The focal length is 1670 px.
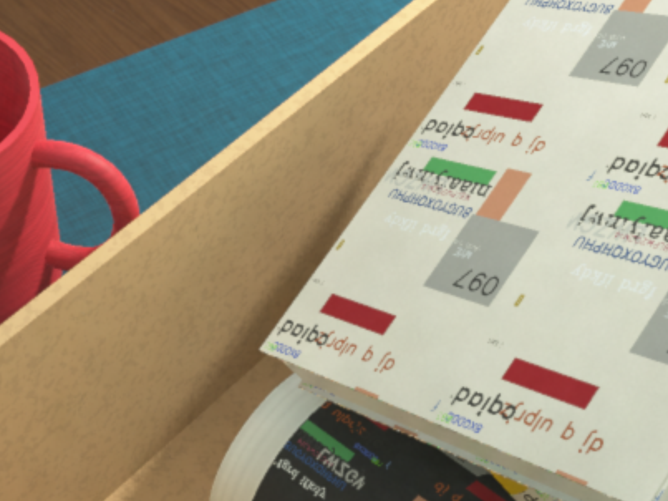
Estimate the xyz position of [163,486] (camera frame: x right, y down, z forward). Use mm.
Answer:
(-60, 83, 585)

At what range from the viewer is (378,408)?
48.6 cm

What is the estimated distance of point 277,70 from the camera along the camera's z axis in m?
0.730

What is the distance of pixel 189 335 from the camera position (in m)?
0.567

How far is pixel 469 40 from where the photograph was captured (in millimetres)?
621

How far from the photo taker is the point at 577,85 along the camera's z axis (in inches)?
19.59

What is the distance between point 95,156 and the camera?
0.582 meters

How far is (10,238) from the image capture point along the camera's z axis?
594 mm

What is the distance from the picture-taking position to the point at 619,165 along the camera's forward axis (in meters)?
0.466

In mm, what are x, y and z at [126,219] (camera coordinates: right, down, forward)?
(-74, -11, 595)

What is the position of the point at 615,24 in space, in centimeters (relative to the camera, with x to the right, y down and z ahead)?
(8.5, -6.8, 50.5)

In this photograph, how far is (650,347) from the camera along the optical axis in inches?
16.48
